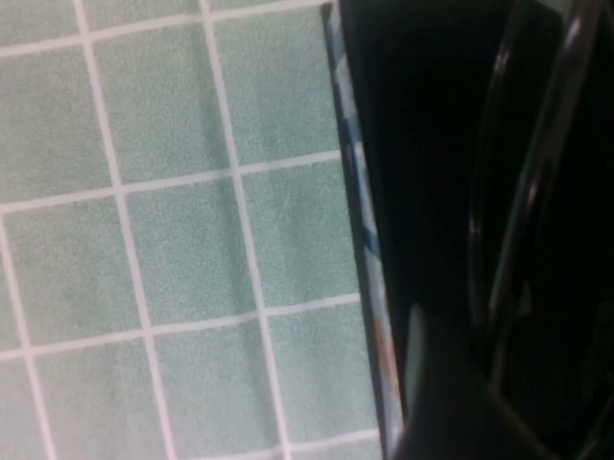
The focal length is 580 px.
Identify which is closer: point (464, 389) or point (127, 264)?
point (464, 389)

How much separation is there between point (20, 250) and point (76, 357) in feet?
0.13

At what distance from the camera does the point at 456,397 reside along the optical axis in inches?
2.89

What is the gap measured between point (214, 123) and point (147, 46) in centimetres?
3.2

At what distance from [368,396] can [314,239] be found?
2.29 inches

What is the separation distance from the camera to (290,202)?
0.643ft

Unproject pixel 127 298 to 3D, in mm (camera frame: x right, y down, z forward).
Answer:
(-60, 19, 198)

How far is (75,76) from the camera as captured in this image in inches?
7.52

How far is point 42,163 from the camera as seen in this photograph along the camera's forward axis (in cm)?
19.3

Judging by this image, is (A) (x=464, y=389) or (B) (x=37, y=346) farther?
(B) (x=37, y=346)

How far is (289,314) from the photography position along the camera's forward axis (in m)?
0.20

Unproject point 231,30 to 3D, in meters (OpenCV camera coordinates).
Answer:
(-0.024, -0.069, 0.191)

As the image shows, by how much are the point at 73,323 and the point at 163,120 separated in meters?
0.07

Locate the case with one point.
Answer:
(422, 144)

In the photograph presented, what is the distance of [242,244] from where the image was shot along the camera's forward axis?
0.646 feet

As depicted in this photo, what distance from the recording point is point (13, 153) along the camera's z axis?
193mm

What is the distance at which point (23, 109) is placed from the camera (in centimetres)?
19.2

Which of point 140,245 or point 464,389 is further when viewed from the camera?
point 140,245

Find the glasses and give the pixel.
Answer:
(523,192)
